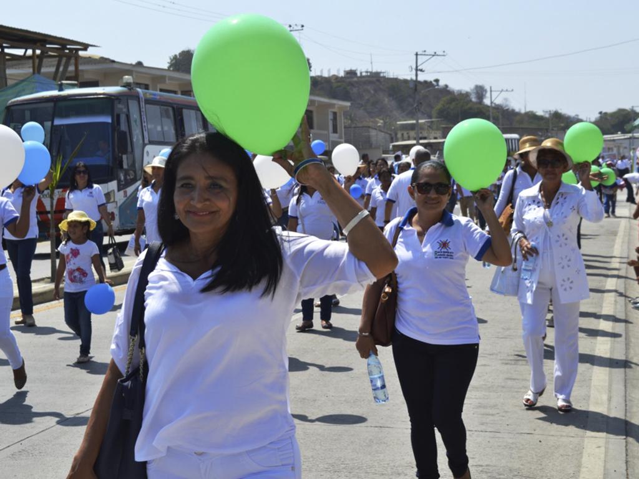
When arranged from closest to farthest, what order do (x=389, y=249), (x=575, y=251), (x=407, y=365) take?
(x=389, y=249), (x=407, y=365), (x=575, y=251)

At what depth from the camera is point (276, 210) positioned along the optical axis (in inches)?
432

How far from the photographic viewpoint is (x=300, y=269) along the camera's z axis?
103 inches

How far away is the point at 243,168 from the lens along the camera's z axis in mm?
2662

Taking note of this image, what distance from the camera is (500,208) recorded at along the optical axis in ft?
29.1

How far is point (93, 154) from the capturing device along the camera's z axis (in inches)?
746

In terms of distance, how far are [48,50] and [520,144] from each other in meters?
21.9

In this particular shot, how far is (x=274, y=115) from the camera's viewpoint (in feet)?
8.37

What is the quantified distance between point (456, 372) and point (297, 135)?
2033mm

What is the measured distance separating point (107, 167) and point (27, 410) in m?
13.0

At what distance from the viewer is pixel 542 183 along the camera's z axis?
20.7ft

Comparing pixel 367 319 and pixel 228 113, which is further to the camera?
pixel 367 319

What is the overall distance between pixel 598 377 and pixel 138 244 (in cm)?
658

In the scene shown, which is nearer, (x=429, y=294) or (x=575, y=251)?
(x=429, y=294)

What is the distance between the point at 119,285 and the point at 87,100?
6.79m

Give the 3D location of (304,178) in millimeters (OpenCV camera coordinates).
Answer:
(-47, -187, 2574)

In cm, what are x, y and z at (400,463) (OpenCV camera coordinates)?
(50, 137, 514)

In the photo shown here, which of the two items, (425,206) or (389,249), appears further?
(425,206)

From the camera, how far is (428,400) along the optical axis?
4348 millimetres

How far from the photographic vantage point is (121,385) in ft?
8.60

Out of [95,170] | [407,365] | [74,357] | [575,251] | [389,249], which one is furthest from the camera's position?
[95,170]

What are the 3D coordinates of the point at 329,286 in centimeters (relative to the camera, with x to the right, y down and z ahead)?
(3, 15, 260)

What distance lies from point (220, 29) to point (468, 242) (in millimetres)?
2375
